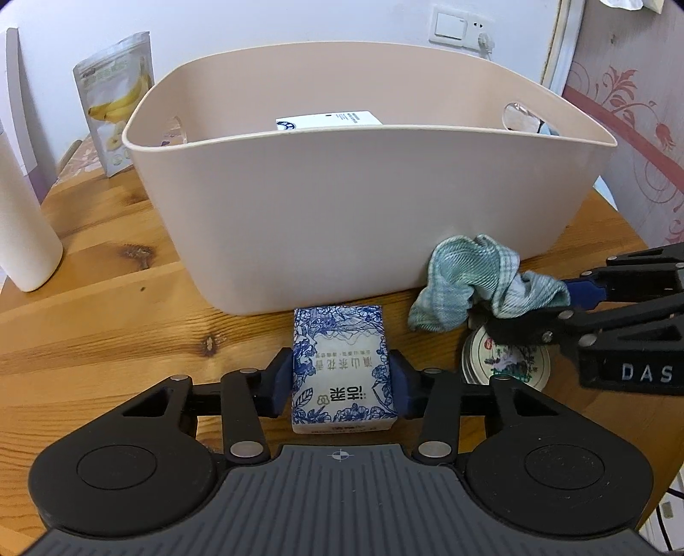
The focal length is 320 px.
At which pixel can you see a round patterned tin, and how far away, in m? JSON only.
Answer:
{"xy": [507, 364], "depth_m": 0.148}

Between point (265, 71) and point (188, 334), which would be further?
point (265, 71)

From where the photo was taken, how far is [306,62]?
0.232 meters

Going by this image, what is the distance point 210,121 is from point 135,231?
0.115 metres

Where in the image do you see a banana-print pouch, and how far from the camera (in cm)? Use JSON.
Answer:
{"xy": [116, 103], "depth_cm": 24.6}

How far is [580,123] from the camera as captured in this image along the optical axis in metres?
0.171

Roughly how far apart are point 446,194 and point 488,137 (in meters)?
0.031

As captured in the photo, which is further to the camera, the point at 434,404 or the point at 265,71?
the point at 265,71

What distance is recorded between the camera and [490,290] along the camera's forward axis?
13.8cm

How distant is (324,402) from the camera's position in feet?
0.421

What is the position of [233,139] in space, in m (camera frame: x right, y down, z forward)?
(-0.032, -0.042, 0.086)

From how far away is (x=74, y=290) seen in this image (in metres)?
0.188

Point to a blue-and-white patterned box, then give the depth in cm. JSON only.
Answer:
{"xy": [343, 368], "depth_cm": 13.7}

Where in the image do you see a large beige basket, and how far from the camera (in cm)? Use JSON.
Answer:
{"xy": [368, 214], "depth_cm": 12.6}

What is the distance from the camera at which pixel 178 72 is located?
0.178 meters

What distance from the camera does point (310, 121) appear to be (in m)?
0.170

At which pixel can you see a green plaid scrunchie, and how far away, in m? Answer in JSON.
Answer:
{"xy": [479, 280], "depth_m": 0.140}

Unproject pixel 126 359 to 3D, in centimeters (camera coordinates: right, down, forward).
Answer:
(-13.2, 5.0, 15.9)

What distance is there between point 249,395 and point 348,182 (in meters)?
0.078

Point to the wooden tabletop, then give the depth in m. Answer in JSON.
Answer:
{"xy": [98, 308], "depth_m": 0.181}

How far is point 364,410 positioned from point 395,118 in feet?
0.918

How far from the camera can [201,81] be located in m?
0.206

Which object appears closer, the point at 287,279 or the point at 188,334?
the point at 287,279
